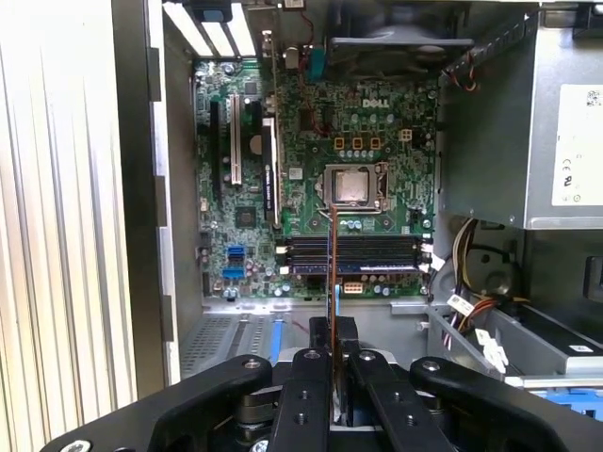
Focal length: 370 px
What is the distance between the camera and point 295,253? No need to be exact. Approximately 39 cm.
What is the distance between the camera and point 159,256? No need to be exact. Approximately 24 cm.
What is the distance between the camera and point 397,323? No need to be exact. Approximately 42 cm.
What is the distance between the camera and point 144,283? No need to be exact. Approximately 24 cm.
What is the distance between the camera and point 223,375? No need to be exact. Approximately 10 cm.
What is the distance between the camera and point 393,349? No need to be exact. Approximately 43 cm.
